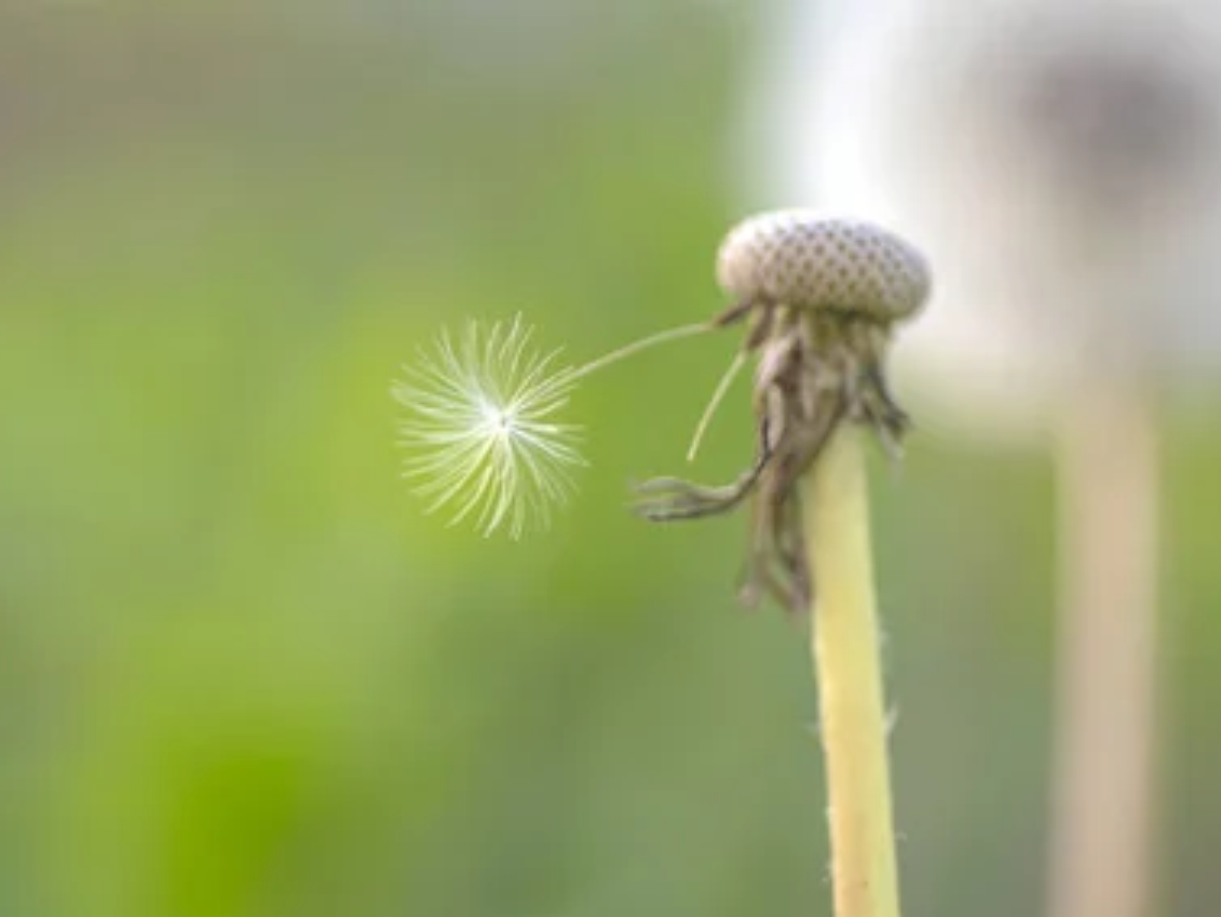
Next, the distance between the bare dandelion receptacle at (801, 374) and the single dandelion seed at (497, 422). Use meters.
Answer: 0.020 meters
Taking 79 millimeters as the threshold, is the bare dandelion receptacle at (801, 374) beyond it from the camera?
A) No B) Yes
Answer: B
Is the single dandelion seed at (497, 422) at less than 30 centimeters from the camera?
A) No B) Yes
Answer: B
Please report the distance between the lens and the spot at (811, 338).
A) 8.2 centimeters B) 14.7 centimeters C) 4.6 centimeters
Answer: B
